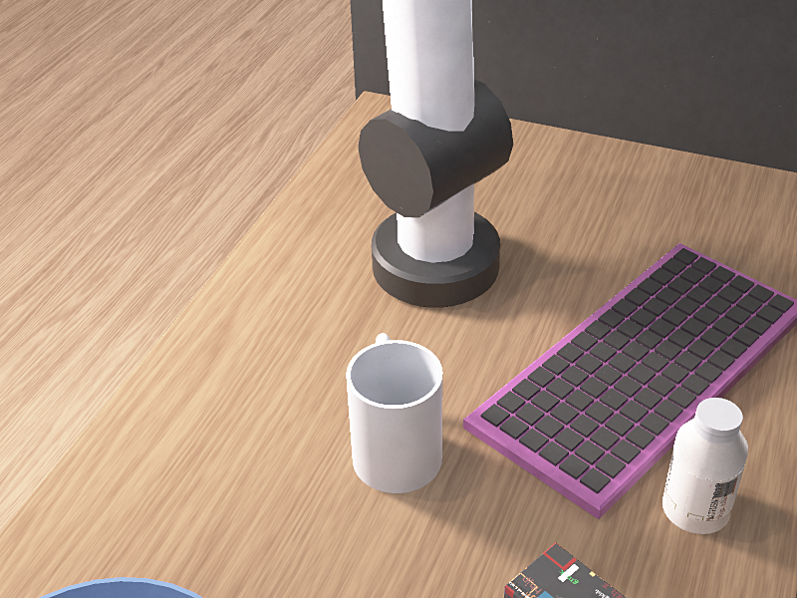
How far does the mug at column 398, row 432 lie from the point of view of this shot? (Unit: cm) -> 76.6 cm
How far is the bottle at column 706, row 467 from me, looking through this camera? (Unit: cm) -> 73.3 cm
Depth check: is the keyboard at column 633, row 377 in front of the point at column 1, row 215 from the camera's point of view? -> yes
